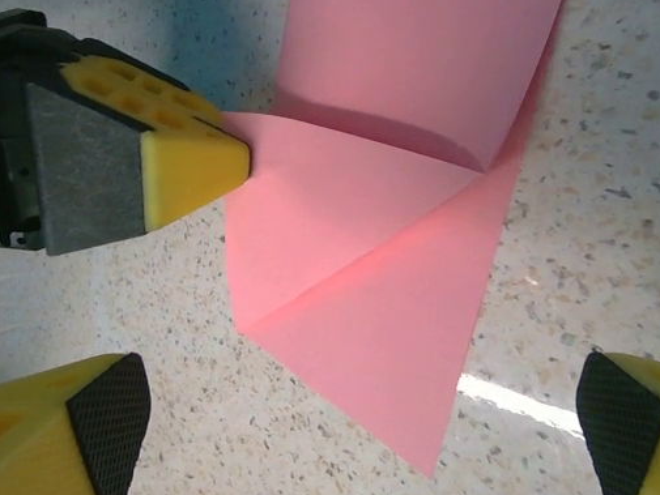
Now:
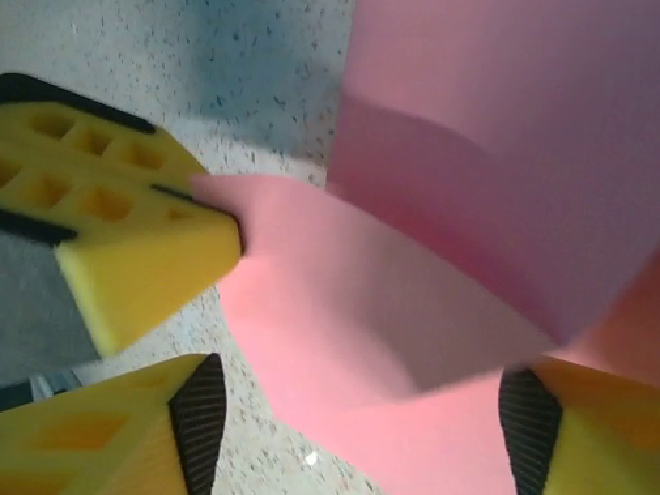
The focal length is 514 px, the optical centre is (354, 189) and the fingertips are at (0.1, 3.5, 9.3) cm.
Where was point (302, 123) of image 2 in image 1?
[248, 96]
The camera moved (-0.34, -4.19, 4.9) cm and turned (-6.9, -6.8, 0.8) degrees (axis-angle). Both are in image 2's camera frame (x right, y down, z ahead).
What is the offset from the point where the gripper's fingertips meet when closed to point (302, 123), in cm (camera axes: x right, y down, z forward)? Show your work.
Same point in image 1: (248, 96)
Lens distortion: small
Corrected for the turn = (248, 96) rotated by (6.9, 6.8, -0.8) degrees = (307, 34)
Disparity in y = 34 − 123 = -89 px
Pixels from centre = 34 − 189 = -155 px
Depth = (focal length × move down − pixels from centre × move ahead) ÷ disparity = (514 × (-4.19) − (-155) × 4.9) ÷ (-89) = (-2153.66 − (-759.5)) ÷ (-89) = -1394.16 ÷ (-89) = 15.7 cm
Right of the camera = (x − centre x) × depth ÷ focal length = (302 − 354) × 15.7 ÷ 514 = -1.6 cm
Down from the camera = (y − centre y) × depth ÷ focal length = (123 − 189) × 15.7 ÷ 514 = -2.0 cm
Offset = (right, down, depth) − fingertips = (-1.6, -2.0, 15.7) − (0.1, 3.5, 9.3) = (-1.7, -5.5, 6.4) cm
Is that point where the fingertips would close? no
